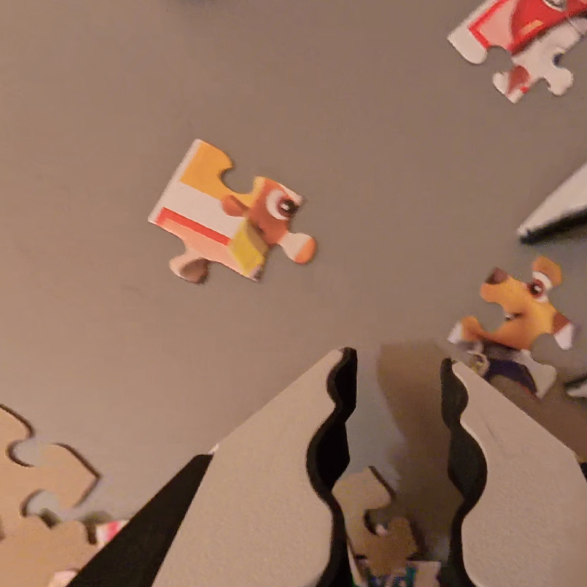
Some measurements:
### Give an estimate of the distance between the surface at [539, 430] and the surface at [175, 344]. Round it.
5 in.

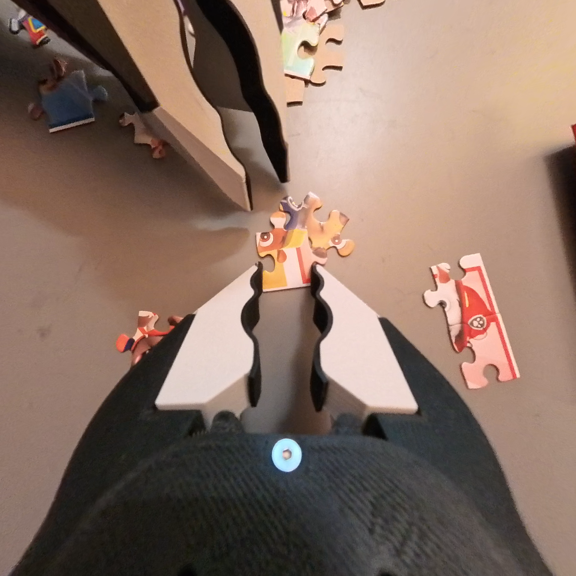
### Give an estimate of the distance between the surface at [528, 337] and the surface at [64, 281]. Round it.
12 in.

